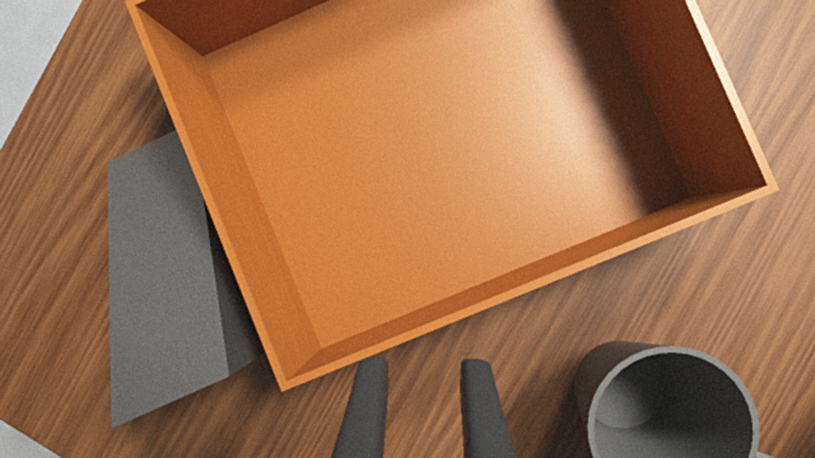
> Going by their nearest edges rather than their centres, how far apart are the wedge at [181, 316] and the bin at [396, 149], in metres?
0.016
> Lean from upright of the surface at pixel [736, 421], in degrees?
9
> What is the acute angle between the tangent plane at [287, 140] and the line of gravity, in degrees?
90
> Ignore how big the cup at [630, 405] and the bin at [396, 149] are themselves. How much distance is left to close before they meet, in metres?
0.048
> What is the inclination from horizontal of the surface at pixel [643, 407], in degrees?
0
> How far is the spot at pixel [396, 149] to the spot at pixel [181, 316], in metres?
0.160
